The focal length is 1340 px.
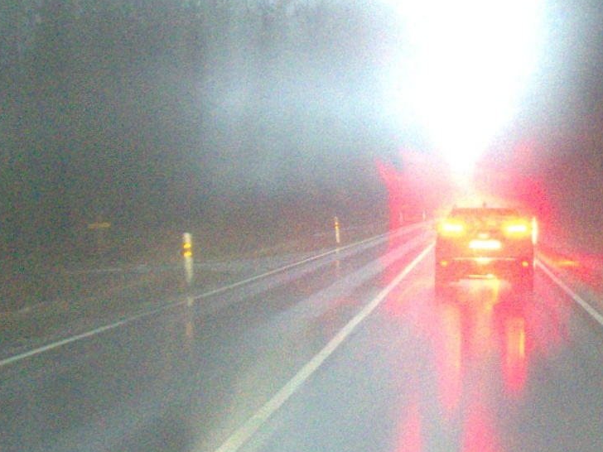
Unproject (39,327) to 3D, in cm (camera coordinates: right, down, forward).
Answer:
(-345, 129, 1867)

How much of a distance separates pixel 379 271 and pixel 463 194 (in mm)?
1858

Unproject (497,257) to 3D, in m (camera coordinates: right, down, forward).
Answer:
(3.25, 0.52, 22.15)

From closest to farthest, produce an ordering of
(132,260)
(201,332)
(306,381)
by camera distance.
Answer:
(306,381) → (201,332) → (132,260)

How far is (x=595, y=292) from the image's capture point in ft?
79.9

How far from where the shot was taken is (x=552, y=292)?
22.0 m

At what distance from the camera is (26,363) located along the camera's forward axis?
48.8 ft

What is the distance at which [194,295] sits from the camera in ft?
91.5

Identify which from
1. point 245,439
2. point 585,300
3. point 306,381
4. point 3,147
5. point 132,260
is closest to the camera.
point 245,439

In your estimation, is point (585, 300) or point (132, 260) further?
point (132, 260)

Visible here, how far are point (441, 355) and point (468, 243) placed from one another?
6.06 ft

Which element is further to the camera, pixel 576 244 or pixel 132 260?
pixel 132 260

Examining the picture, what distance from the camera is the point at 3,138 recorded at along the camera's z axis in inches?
1462

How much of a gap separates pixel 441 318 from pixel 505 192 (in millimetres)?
2278

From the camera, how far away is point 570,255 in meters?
22.1

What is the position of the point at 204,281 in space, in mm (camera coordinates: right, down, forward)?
(-1942, 1080, 27891)

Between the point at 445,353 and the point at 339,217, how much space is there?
3440cm

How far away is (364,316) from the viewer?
1851 centimetres

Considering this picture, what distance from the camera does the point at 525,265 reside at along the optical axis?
22.1m

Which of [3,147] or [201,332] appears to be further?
[3,147]

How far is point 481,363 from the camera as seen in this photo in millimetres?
22118

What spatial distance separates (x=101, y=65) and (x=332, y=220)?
20.3m

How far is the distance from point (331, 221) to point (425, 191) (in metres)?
34.3
